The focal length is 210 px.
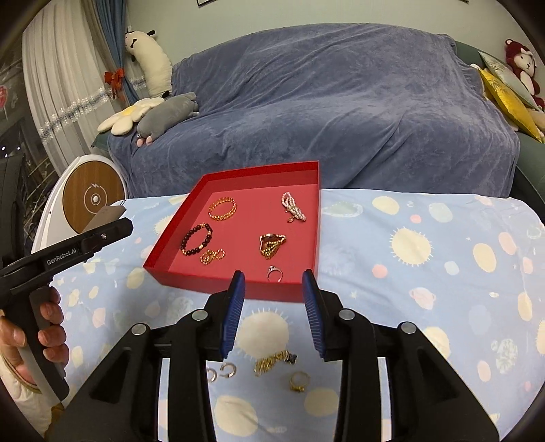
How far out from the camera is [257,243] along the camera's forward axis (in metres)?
0.316

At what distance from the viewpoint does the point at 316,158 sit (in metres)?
0.741

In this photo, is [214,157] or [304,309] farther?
[214,157]

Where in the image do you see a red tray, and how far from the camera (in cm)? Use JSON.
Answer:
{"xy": [170, 245], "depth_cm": 32.1}

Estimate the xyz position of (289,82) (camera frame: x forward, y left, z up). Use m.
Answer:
(0.929, -0.086, 0.729)

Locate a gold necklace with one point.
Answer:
(272, 362)

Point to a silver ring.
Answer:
(274, 273)

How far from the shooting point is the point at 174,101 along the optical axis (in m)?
1.051

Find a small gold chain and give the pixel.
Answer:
(212, 256)

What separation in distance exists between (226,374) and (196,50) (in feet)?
6.300

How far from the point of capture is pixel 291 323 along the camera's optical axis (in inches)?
8.48

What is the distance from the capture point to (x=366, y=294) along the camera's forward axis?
217 millimetres

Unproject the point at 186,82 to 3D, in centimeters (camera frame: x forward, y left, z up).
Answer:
(122.5, 64.2, 103.4)

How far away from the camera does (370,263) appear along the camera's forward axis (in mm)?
244

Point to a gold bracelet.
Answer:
(222, 208)

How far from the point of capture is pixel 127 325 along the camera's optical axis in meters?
0.238

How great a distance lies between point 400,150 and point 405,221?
0.501m

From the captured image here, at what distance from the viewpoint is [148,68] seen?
3.999 ft

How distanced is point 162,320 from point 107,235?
16.0 centimetres

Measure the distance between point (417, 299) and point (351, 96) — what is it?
0.925 meters

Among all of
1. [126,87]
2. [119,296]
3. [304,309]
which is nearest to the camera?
[304,309]

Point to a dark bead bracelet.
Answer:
(197, 238)

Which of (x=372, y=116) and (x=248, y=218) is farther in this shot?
(x=372, y=116)
